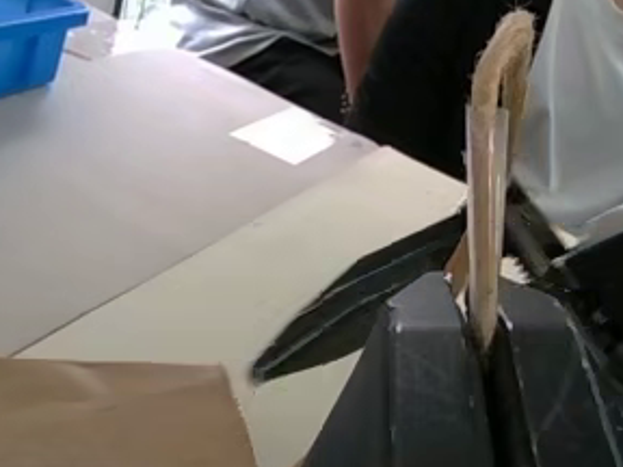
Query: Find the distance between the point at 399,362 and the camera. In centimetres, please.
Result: about 7.0 centimetres
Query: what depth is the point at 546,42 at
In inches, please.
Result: about 36.8 inches
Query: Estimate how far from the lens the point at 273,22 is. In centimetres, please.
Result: about 142.2 centimetres
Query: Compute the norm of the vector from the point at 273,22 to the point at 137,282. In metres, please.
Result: about 1.027 metres
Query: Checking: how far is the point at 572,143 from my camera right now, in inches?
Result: about 37.9 inches
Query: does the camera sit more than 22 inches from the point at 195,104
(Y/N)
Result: Y
